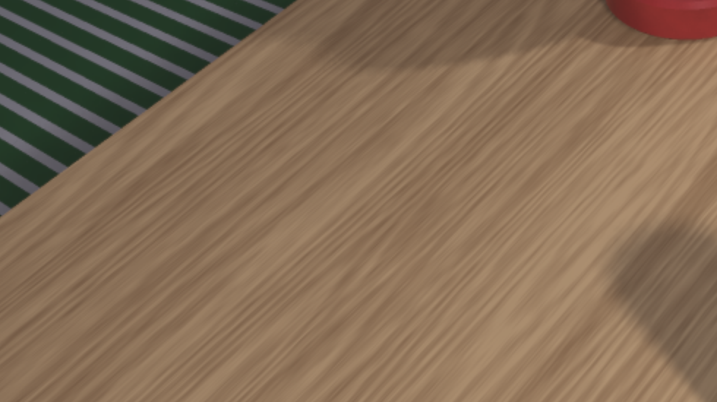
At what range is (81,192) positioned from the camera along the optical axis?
2.643 ft

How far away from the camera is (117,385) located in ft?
2.19

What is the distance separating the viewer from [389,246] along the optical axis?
70.7 centimetres

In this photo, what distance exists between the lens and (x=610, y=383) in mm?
597

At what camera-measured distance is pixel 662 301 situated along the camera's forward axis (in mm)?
631

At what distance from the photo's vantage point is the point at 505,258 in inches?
26.79

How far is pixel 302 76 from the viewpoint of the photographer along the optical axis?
858 millimetres
